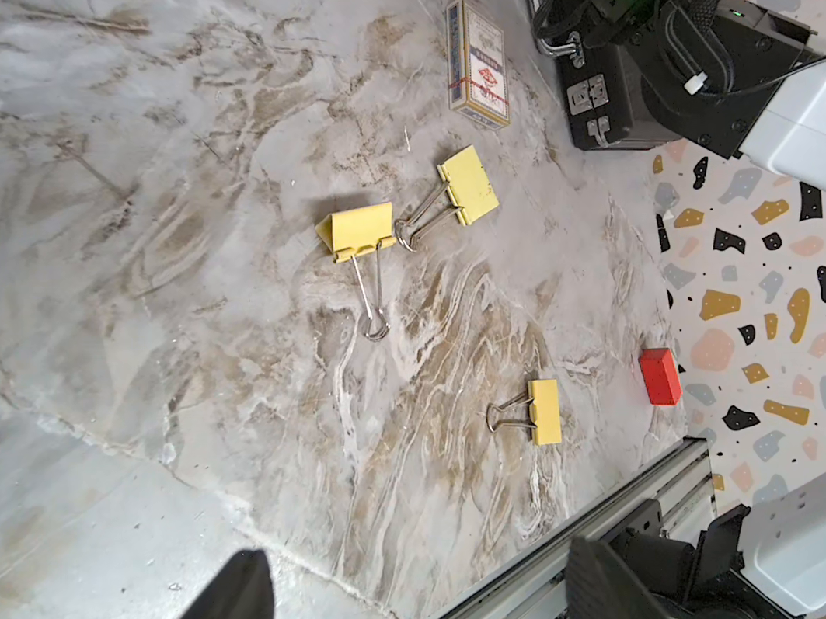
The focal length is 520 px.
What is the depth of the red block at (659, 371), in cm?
60.2
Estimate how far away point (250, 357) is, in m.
0.276
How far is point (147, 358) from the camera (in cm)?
23.9
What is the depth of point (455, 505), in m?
0.372
